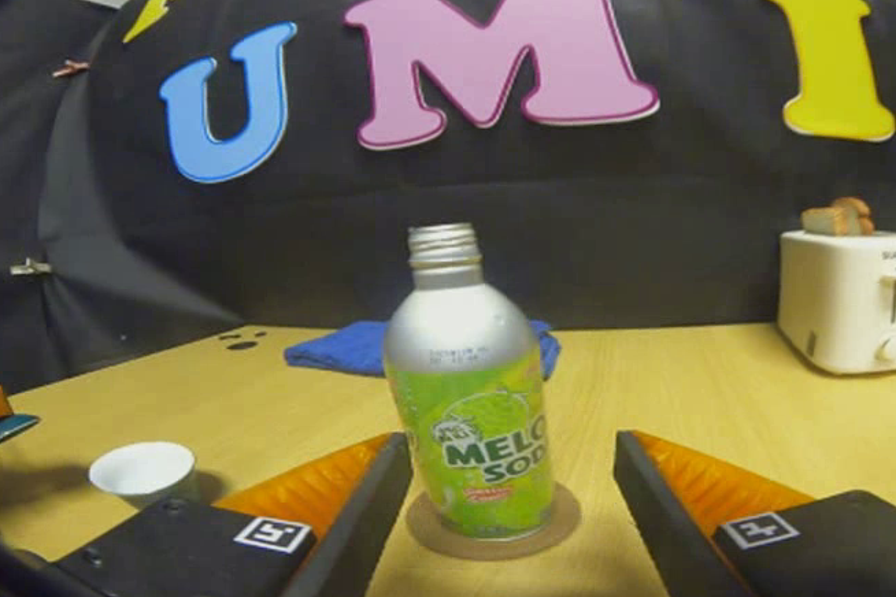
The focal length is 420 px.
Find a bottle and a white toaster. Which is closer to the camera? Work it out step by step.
Bottle: at (461, 338), depth ≈ 14.9 cm
White toaster: at (851, 329), depth ≈ 28.6 cm
Compare the depths: 14.9 < 28.6
Closer to the camera: bottle
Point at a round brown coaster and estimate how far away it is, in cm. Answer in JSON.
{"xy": [436, 537], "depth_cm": 18.6}
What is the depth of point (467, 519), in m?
0.175
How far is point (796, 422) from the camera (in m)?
0.247
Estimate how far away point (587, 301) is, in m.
0.541
